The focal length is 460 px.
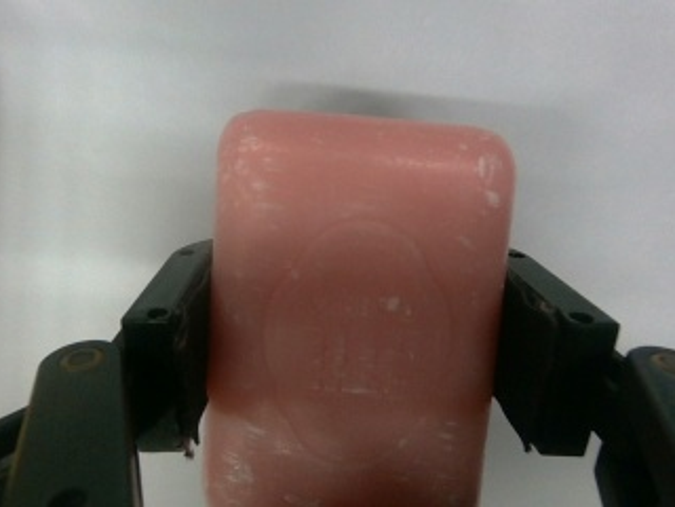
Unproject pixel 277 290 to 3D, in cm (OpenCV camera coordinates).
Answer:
(-1.0, 0.6, 7.5)

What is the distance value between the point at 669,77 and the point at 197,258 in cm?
13.0

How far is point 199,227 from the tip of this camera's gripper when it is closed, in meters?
0.040

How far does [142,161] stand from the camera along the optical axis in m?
0.119

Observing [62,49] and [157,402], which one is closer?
[157,402]

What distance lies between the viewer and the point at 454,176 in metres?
0.075

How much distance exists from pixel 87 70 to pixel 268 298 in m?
0.088

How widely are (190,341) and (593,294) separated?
11.1 centimetres

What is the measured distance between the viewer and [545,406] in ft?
0.242

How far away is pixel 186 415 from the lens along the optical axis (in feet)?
0.233

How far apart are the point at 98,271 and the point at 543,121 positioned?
0.415ft

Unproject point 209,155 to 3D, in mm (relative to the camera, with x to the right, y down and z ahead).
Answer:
(-34, -26, 120)

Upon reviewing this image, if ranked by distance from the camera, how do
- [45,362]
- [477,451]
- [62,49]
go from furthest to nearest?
[62,49], [477,451], [45,362]

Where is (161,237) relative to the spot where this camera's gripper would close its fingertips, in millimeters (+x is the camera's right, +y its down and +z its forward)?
(-47, -11, 8)

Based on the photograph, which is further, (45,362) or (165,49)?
(165,49)

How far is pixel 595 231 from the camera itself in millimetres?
130

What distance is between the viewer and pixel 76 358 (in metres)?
0.063

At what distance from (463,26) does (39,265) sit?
5.13 inches

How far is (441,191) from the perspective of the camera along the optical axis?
0.245ft

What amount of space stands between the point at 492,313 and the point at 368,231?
26 millimetres

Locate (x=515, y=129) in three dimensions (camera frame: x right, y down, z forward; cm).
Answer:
(4.7, -3.3, 12.6)

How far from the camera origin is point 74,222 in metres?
0.119

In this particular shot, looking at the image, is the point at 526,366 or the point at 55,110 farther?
the point at 55,110

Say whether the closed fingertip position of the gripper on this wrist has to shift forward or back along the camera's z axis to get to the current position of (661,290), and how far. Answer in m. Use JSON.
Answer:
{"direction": "forward", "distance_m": 0.020}

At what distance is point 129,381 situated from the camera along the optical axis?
2.60 inches

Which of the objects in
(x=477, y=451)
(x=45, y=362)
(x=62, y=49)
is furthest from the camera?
(x=62, y=49)

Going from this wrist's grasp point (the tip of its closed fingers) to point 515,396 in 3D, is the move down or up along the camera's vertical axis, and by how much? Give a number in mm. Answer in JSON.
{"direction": "down", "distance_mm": 18}
